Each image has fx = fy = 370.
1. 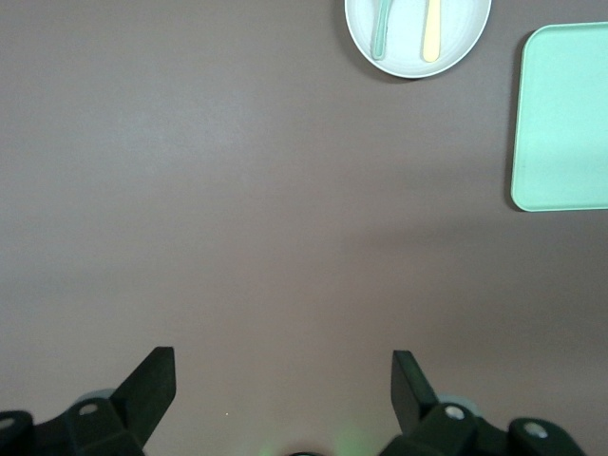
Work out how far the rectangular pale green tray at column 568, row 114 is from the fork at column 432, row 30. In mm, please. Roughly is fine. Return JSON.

{"answer_mm": 236}

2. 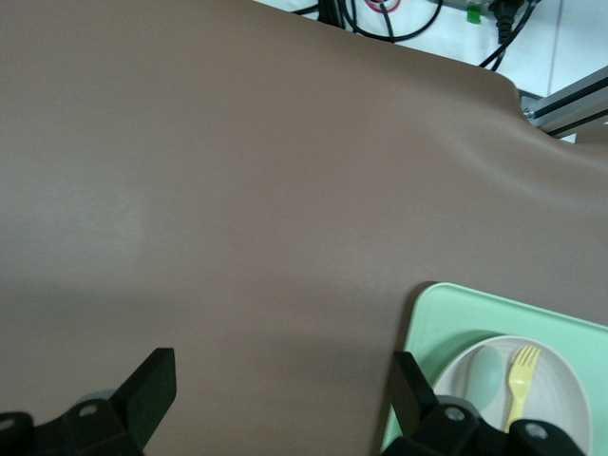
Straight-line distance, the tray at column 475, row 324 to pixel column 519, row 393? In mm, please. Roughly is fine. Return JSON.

{"answer_mm": 84}

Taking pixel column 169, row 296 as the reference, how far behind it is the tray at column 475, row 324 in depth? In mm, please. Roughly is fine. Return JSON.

{"answer_mm": 56}

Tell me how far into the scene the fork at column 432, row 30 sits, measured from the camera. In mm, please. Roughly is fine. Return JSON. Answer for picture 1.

{"answer_mm": 520}

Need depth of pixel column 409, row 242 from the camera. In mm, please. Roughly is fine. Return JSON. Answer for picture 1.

{"answer_mm": 595}

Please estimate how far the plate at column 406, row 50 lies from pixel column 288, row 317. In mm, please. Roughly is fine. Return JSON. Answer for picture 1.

{"answer_mm": 455}

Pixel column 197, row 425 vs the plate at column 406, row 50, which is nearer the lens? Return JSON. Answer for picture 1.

{"answer": "plate at column 406, row 50"}

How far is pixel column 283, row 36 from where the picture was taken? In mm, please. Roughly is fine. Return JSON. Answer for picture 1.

{"answer_mm": 532}

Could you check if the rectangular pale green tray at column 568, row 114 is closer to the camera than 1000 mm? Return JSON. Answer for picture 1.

{"answer": true}

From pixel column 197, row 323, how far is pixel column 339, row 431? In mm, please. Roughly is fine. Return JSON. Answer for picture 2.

{"answer_mm": 179}

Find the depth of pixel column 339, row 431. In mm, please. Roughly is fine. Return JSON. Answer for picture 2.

{"answer_mm": 367}

